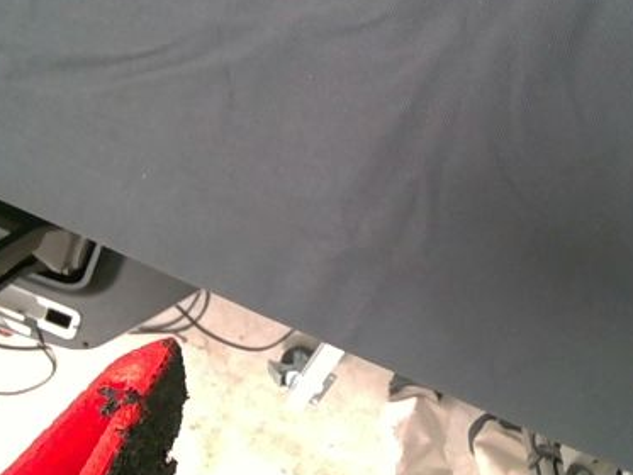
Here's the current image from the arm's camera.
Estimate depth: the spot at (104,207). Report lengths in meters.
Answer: Estimated at 0.274 m.
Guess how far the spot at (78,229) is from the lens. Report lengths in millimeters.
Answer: I'd say 280 mm.
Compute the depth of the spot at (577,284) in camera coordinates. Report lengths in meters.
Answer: The camera is 0.265 m from the spot at (577,284).
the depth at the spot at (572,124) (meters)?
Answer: Around 0.233 m.
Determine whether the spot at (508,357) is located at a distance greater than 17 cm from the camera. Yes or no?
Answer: Yes.
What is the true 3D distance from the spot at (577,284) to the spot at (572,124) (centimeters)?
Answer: Looks like 7.0 cm.
